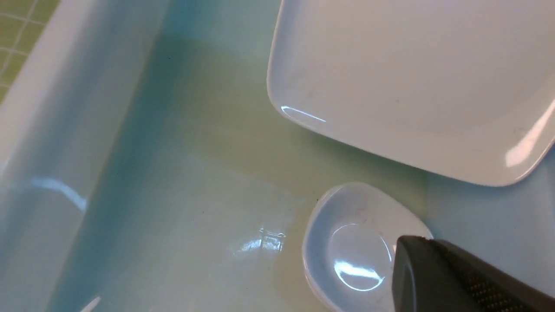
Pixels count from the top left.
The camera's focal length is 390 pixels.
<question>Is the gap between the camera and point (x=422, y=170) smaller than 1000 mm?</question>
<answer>yes</answer>
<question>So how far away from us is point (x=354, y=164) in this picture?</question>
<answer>438 mm</answer>
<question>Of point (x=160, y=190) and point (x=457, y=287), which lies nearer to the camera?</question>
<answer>point (x=457, y=287)</answer>
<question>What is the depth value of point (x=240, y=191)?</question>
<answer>391 mm</answer>
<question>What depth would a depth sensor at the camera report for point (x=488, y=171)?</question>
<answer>352 mm</answer>
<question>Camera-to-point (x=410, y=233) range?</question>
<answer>400 mm</answer>
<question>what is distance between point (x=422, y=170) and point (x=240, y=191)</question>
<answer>217 mm</answer>
